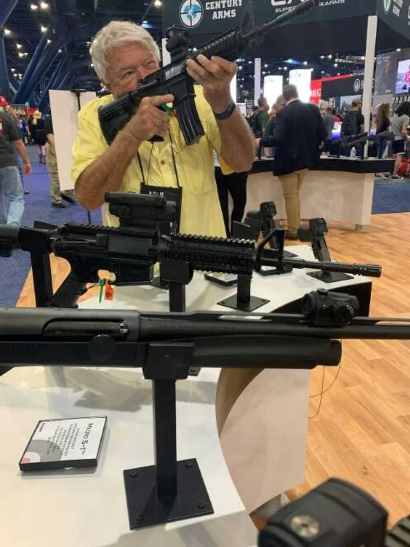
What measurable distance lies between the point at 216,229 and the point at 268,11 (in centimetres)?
474

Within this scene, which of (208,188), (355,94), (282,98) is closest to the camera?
(208,188)

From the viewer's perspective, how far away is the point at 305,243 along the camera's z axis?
4.68 metres

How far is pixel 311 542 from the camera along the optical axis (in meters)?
0.26

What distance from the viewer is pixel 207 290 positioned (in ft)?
5.10

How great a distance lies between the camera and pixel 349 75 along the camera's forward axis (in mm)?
12425

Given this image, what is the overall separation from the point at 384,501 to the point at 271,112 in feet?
19.1

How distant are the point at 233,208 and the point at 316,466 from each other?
306 cm

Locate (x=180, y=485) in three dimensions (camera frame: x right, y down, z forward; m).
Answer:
(-0.04, 0.33, 0.73)

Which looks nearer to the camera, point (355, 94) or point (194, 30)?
point (194, 30)

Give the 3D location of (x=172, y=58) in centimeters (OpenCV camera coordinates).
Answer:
(-11, -73, 158)

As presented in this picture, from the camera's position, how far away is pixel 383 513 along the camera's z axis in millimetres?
281

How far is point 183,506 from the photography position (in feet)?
2.27

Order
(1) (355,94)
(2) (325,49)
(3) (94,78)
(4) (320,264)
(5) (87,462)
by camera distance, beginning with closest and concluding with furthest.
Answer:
(5) (87,462) < (4) (320,264) < (2) (325,49) < (1) (355,94) < (3) (94,78)

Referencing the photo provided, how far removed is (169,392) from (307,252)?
150cm

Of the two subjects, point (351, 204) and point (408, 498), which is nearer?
point (408, 498)

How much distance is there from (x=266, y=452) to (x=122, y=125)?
121cm

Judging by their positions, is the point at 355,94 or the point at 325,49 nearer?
the point at 325,49

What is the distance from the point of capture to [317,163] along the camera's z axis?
5076mm

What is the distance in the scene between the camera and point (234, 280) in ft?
5.25

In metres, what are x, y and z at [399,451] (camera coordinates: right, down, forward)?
(0.83, 0.76, 1.98)

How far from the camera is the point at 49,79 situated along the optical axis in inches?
1186

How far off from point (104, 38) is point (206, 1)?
4860 millimetres
